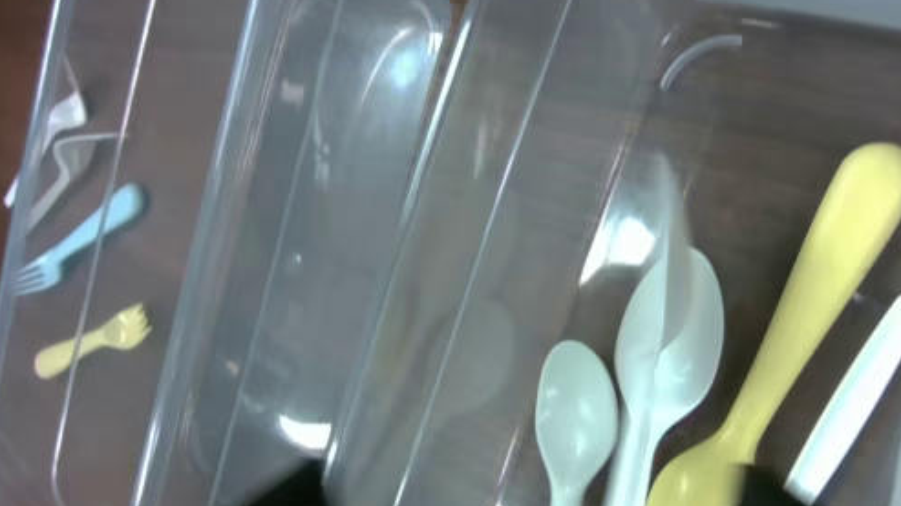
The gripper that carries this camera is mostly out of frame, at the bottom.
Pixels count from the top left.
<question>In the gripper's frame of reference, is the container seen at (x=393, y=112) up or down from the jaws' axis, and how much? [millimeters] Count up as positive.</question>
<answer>23</answer>
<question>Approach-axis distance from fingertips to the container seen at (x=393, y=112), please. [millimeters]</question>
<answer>217</answer>
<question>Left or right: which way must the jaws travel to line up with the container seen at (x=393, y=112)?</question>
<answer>left</answer>
